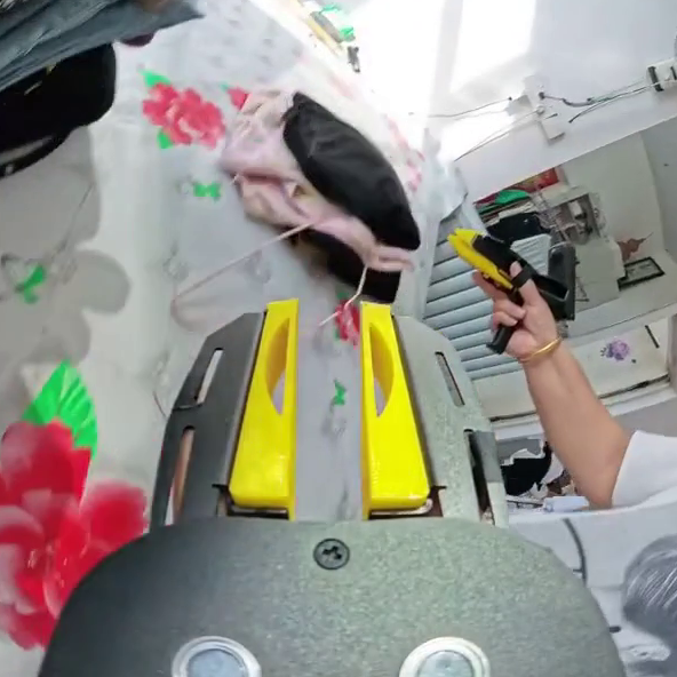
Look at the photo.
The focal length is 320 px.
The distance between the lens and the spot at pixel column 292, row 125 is 41.3 cm.
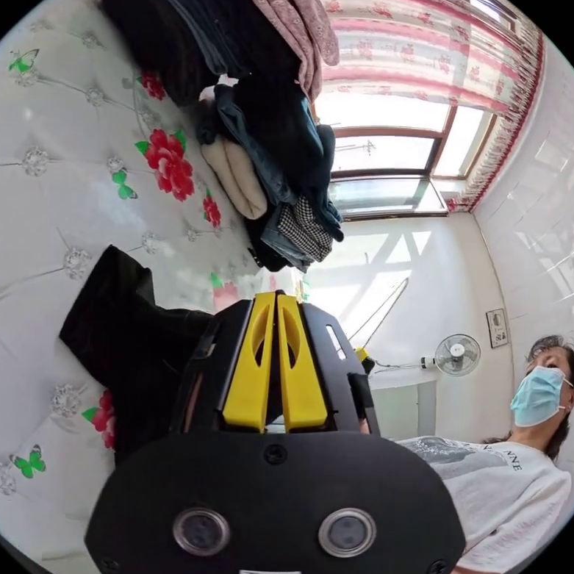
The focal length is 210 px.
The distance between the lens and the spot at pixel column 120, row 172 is 19.8 cm.
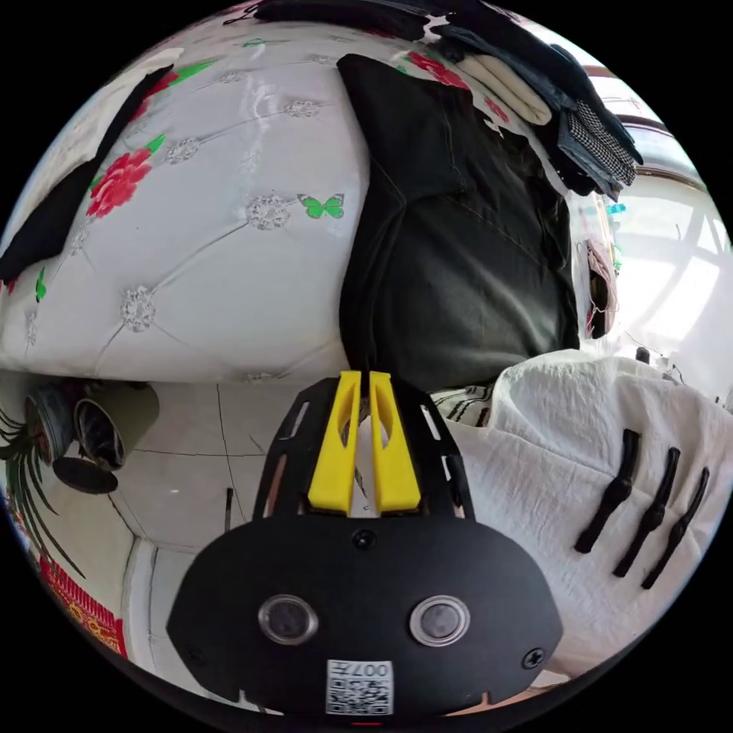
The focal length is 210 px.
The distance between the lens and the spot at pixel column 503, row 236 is 21.6 cm.
